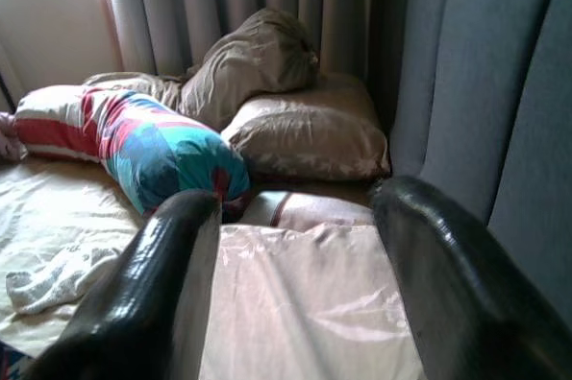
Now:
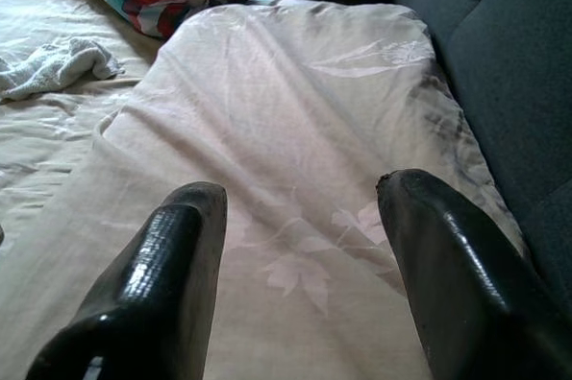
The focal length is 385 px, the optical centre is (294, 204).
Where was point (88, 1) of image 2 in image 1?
[114, 192]
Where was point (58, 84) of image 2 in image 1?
[74, 295]
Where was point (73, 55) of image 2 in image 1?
[92, 264]
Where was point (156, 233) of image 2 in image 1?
on the gripper
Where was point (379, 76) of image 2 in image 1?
[383, 343]
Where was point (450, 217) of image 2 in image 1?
on the gripper
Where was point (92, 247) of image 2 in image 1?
out of view
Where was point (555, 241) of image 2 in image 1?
out of view
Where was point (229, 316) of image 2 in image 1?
out of view
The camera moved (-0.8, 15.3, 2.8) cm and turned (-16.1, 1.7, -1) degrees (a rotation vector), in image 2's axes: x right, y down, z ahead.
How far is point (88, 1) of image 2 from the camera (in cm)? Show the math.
Match in image 1: (114, 192)
Lens distortion: small
With the camera's turn undone = (114, 192) rotated by (16.1, -1.7, 1) degrees = (91, 75)
Shift in y = 75 - 1 = 74 px
Pixels from centre = 75 - 204 = -129 px
Depth = (focal length * move down - pixels from centre * move ahead) / shift = (385 * 15.3 - (-129) * 2.8) / 74 = (5890.5 - (-361.2)) / 74 = 6251.7 / 74 = 84.5 cm
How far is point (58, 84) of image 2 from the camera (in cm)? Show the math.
Match in image 1: (74, 295)
Lens distortion: small
With the camera's turn undone = (74, 295) rotated by (16.1, -1.7, 1) degrees = (64, 182)
Shift in y = 182 - 84 = 98 px
Pixels from centre = 182 - 204 = -22 px
Depth = (focal length * move down - pixels from centre * move ahead) / shift = (385 * 15.3 - (-22) * 2.8) / 98 = (5890.5 - (-61.6)) / 98 = 5952.1 / 98 = 60.7 cm
